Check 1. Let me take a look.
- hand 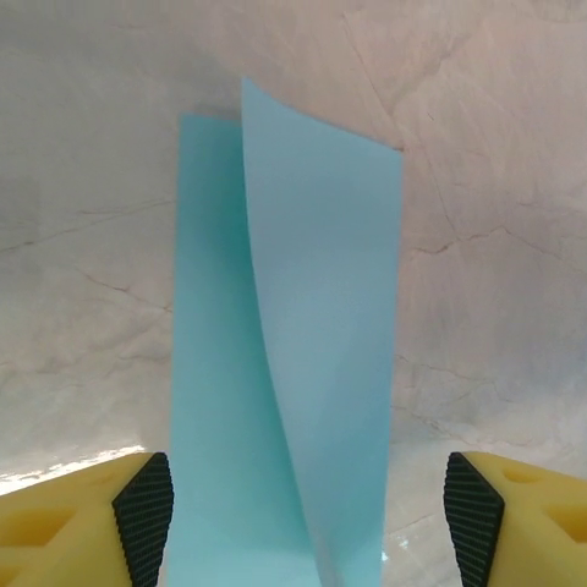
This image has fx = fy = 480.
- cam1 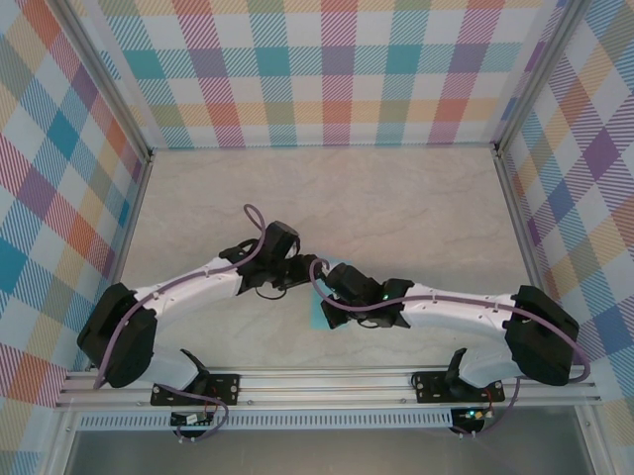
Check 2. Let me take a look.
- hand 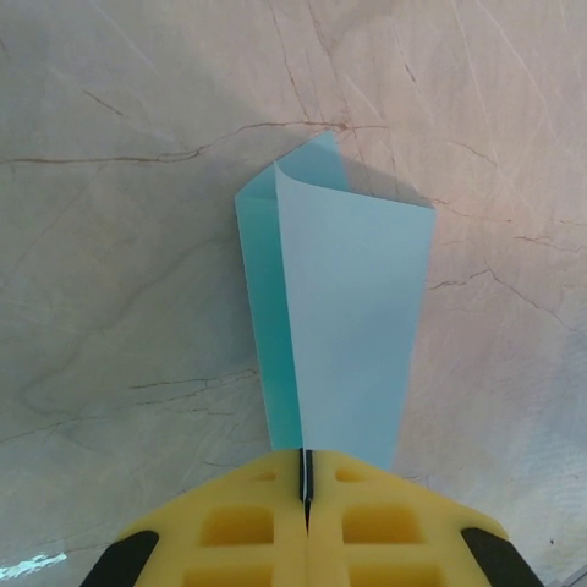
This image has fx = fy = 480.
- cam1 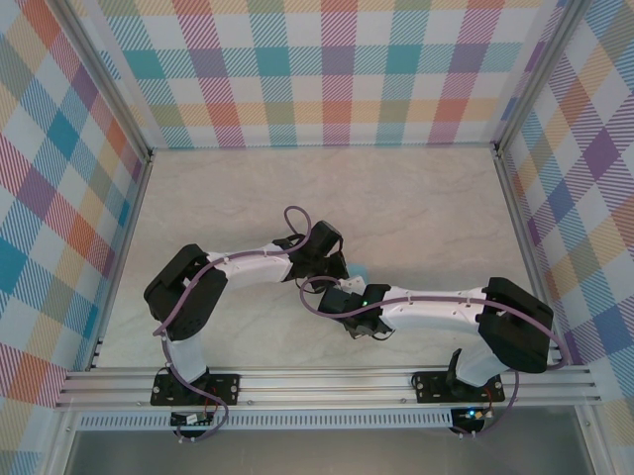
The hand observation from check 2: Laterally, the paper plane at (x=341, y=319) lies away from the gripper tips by 0.9 cm to the right.
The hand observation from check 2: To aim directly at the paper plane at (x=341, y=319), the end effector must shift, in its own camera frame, up.
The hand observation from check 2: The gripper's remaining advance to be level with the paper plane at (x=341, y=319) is 4.3 cm.
